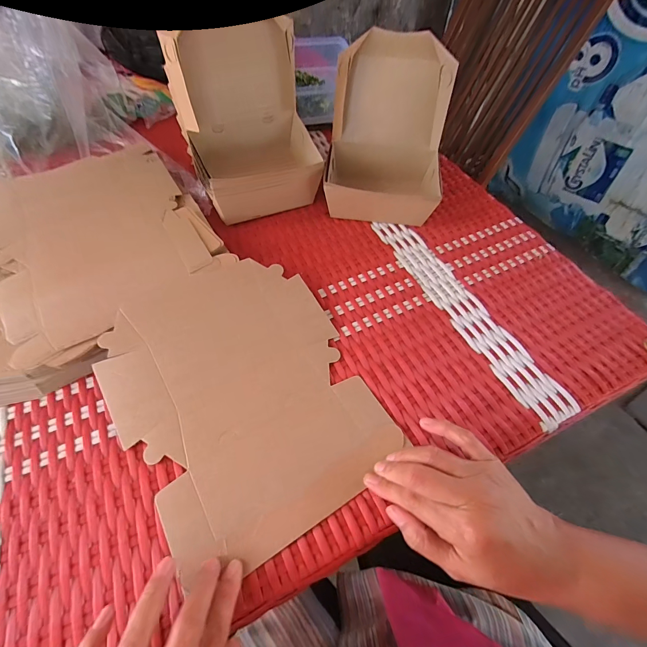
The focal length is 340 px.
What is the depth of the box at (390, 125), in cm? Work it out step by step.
Edge pixels: (399, 31), (375, 222)
Real size ≈ 23.3 cm
Apparent size = √((399 − 375)² + (222 − 31)²) = 193 px
Depth = focal length × real size / apparent size = 340 × 23.3 / 193 = 41.0 cm
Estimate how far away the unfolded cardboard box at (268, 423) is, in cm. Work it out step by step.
Edge pixels: (179, 281), (304, 534)
Real size ≈ 25.6 cm
Apparent size = √((304 − 179)² + (534 − 281)²) = 282 px
Depth = focal length × real size / apparent size = 340 × 25.6 / 282 = 30.9 cm
